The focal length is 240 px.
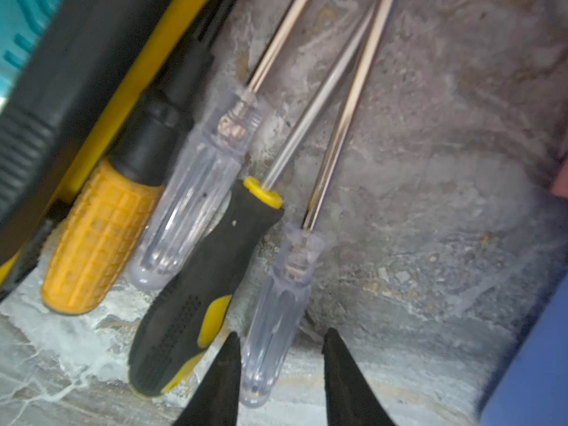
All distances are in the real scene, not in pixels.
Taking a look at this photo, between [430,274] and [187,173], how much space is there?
94 mm

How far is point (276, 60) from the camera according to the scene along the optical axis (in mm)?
74

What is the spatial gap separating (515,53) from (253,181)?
8.4 cm

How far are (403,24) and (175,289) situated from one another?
0.340 feet

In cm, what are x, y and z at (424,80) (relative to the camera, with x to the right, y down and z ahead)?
(4.3, -3.8, 7.3)

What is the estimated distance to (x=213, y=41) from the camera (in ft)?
0.228

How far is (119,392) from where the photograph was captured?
12.0cm

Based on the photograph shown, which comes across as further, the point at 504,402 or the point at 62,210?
the point at 504,402

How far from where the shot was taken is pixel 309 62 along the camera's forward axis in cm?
7.3

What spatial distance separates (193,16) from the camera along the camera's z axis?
0.063 metres

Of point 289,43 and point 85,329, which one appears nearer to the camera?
point 289,43

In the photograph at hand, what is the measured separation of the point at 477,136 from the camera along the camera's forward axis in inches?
3.01

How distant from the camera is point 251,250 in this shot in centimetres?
8.0

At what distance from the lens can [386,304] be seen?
95 mm

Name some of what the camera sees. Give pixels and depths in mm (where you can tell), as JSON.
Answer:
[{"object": "clear-handled screwdriver", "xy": [277, 317]}, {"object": "orange-handled driver", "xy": [97, 240], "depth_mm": 72}, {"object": "table", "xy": [433, 185], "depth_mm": 81}, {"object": "black-and-yellow screwdriver", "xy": [193, 295], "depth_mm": 76}]

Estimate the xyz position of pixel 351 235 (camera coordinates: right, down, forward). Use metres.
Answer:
(0.025, 0.008, 0.088)

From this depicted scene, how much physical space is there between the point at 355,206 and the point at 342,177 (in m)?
0.011
